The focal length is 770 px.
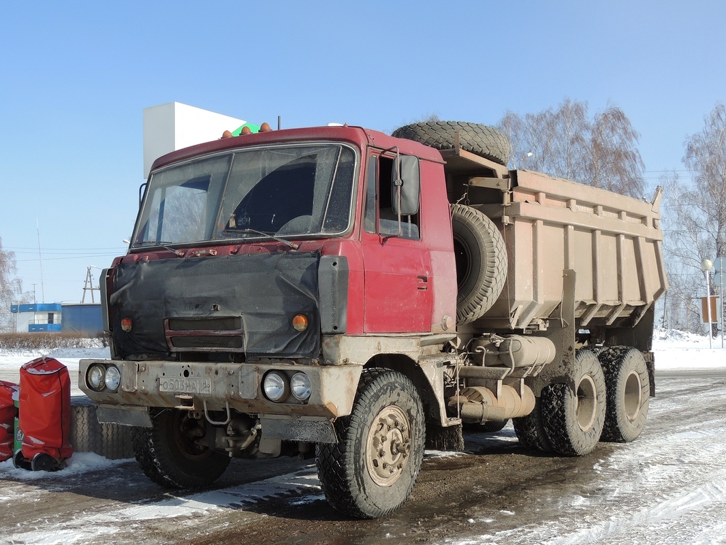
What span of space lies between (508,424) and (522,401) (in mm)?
3284

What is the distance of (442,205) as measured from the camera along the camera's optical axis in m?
6.46

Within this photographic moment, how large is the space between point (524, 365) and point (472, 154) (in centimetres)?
208

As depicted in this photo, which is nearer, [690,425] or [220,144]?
[220,144]

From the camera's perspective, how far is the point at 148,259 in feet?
19.1

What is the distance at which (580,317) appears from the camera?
8758 millimetres

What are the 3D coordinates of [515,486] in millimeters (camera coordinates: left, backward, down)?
(-1299, -6559, 1823)

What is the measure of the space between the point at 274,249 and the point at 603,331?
6478 mm

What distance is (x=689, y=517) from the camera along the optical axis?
546cm

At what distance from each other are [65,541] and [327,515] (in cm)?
175

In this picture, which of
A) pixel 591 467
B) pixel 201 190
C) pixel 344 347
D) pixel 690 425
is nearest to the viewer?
pixel 344 347

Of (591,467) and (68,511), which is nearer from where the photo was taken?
(68,511)

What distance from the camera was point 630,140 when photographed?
123 feet

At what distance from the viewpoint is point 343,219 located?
534 centimetres

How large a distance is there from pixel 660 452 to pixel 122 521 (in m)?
5.68

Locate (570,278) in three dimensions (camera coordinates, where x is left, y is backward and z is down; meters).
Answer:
(-2.23, -8.25, 0.06)

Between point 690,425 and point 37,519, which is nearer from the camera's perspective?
point 37,519

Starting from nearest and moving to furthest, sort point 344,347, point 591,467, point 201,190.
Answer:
point 344,347 < point 201,190 < point 591,467

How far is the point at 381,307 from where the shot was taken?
5410mm

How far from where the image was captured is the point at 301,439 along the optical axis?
16.4 feet

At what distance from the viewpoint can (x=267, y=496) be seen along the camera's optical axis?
6.06 m

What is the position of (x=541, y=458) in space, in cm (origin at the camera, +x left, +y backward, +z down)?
(-188, -807, 195)

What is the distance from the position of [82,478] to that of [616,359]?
606 centimetres
